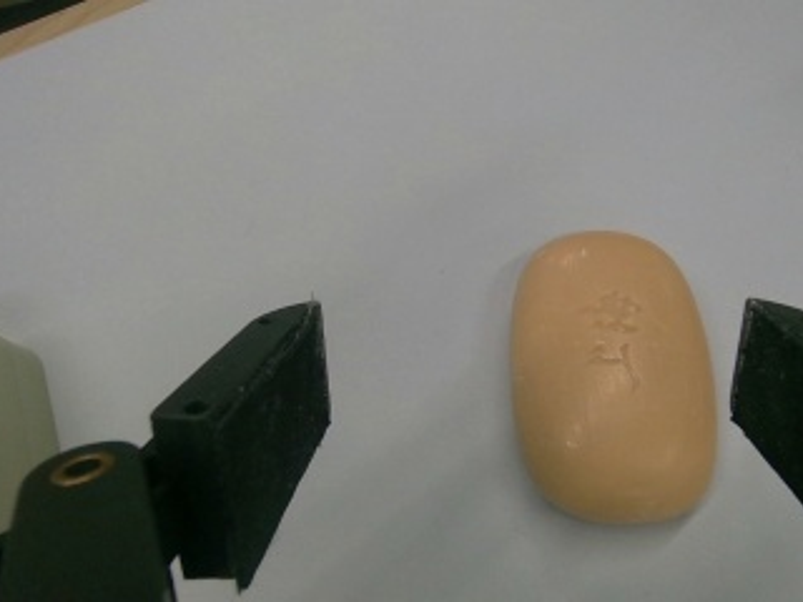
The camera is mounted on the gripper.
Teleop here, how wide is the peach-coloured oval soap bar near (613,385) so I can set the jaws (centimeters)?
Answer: Looks like 5.5 cm.
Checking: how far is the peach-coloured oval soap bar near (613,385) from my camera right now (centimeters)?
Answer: That's 14.8 cm.
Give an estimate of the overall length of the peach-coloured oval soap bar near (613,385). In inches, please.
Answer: close to 3.4 in
